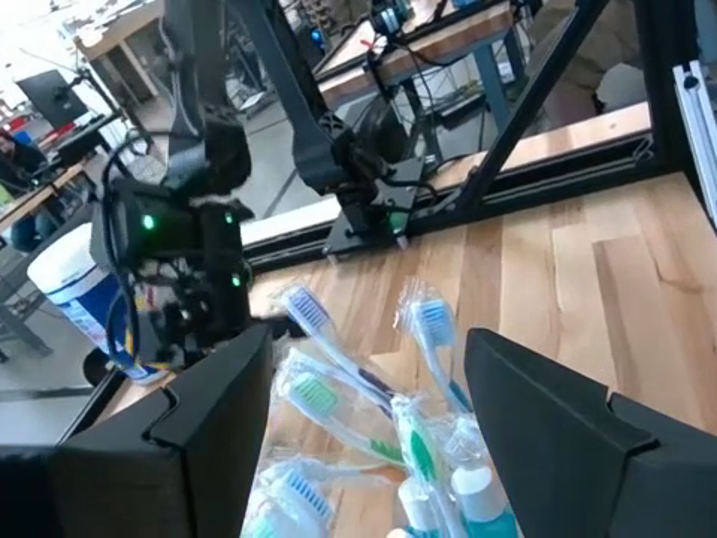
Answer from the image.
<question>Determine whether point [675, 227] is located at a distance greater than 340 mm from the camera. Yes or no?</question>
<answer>Yes.</answer>
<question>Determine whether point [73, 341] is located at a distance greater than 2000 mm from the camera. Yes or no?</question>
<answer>Yes.</answer>
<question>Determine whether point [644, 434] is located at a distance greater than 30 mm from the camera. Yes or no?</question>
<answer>Yes.</answer>
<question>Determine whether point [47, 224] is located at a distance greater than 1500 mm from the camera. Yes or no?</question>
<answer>Yes.</answer>
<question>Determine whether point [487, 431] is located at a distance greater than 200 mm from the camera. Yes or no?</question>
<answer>No.</answer>
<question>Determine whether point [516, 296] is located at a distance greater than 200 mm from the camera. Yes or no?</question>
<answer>Yes.</answer>
